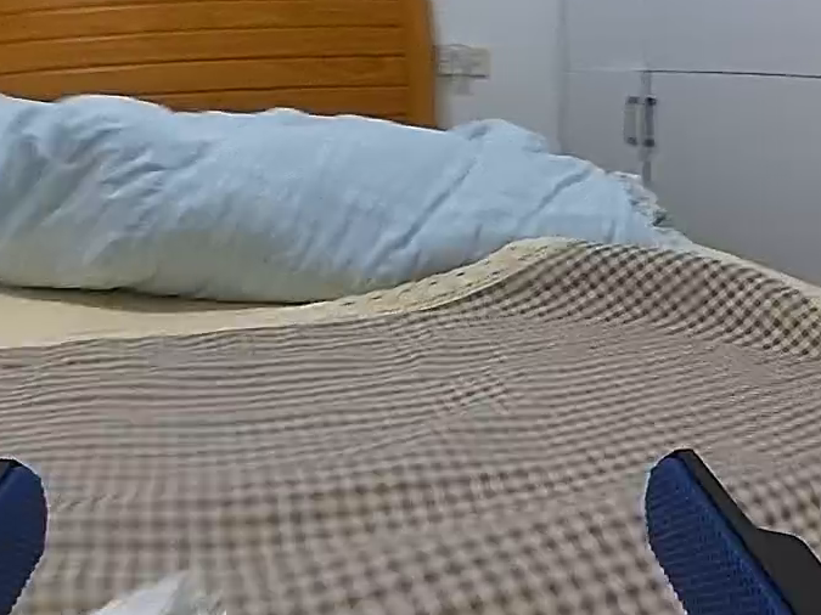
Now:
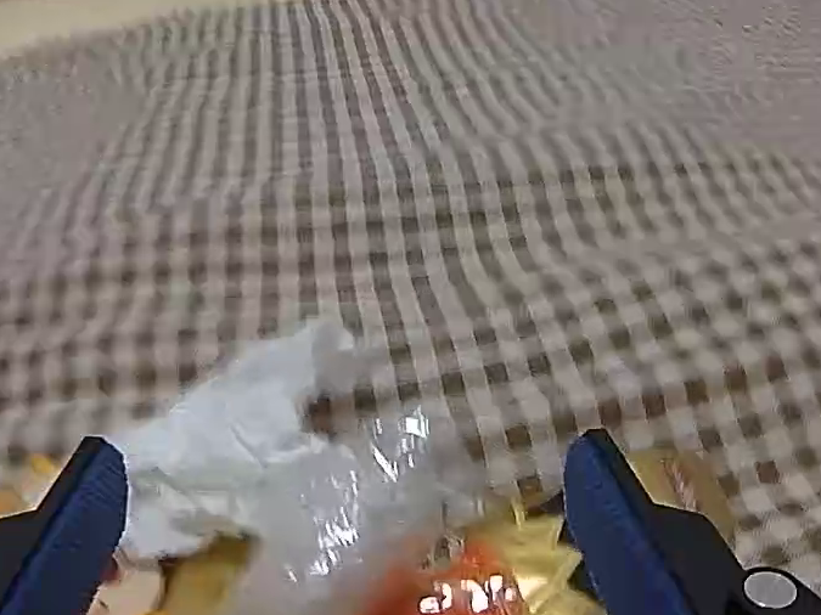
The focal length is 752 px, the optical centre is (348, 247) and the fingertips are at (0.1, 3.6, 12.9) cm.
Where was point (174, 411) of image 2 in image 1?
out of view
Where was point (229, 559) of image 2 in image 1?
out of view
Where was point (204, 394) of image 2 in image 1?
out of view
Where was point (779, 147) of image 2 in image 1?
[525, 458]
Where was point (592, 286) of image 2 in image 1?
[365, 562]
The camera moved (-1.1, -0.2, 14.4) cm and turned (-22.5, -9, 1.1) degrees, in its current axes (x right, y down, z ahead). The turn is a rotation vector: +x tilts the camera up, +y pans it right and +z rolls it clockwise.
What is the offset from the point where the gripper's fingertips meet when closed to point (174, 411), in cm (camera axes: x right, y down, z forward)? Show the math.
Same point in image 1: out of view, so can't triangulate
Estimated depth ≈ 17.4 cm
Right of the camera ≈ -4.2 cm
Down from the camera ≈ 3.9 cm
Offset = (right, down, depth) − fingertips = (-4.2, 3.9, 17.4) − (0.1, 3.6, 12.9) = (-4.3, 0.3, 4.5) cm
Would closing now pinch that exact spot? no
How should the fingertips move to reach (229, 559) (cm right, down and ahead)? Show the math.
Same point in image 1: out of view, so can't triangulate
Estimated depth ≈ 14.8 cm
Right of the camera ≈ -2.5 cm
Down from the camera ≈ 6.6 cm
Offset = (right, down, depth) − fingertips = (-2.5, 6.6, 14.8) − (0.1, 3.6, 12.9) = (-2.6, 3.0, 1.9) cm
Would closing now pinch that exact spot? no
